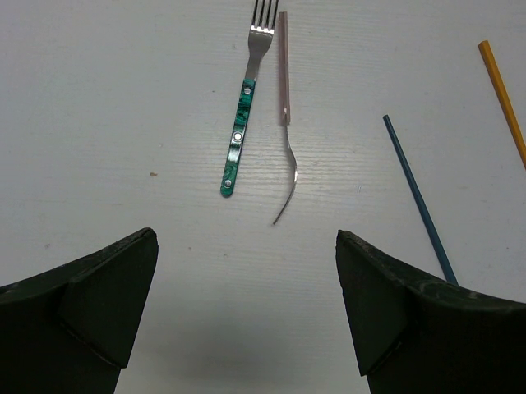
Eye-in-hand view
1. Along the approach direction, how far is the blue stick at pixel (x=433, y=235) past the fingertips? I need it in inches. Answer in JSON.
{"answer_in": 3.4}
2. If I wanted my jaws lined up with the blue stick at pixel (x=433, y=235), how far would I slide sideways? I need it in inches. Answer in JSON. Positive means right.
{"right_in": 6.8}
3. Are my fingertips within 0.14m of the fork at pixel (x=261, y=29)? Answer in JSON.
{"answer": false}
